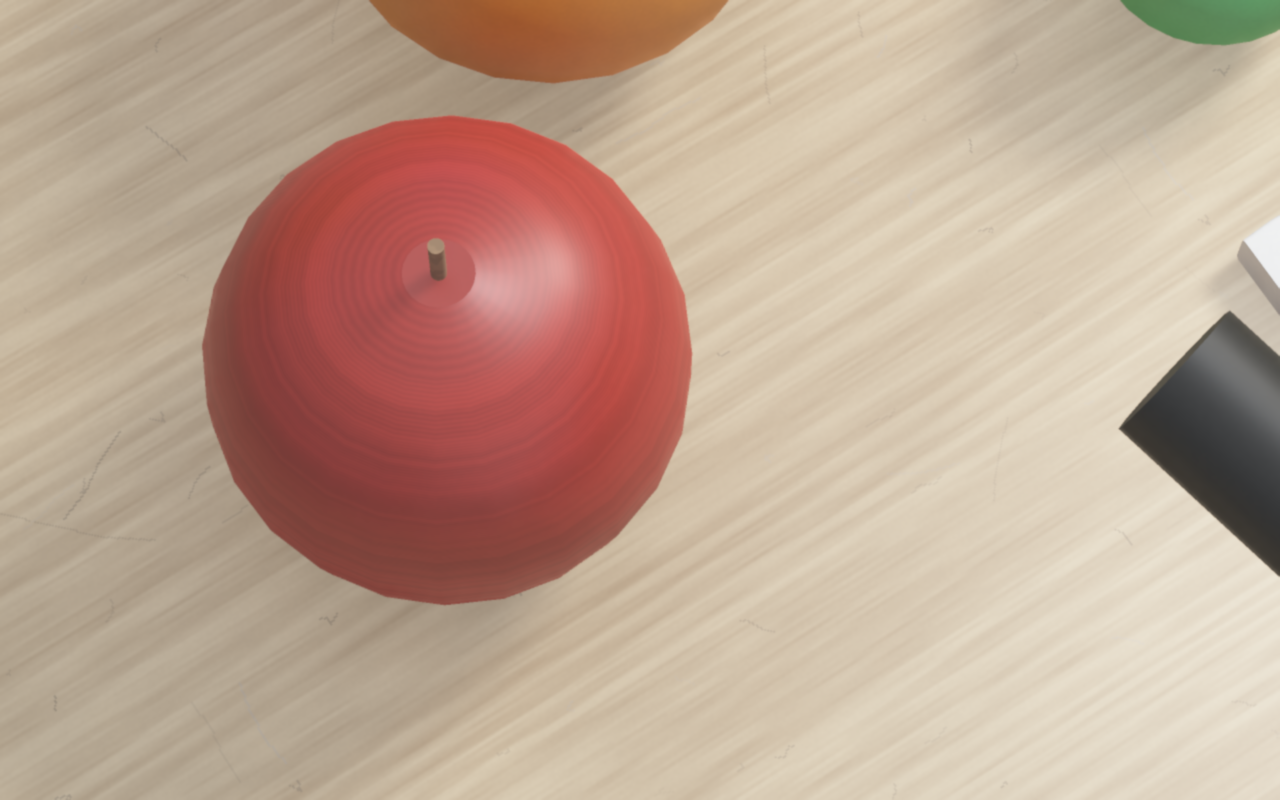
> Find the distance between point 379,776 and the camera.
622mm
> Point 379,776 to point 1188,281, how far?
160mm
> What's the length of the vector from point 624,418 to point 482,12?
76mm
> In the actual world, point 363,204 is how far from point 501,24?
51mm
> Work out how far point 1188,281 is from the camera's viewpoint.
654mm
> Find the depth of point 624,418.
585mm
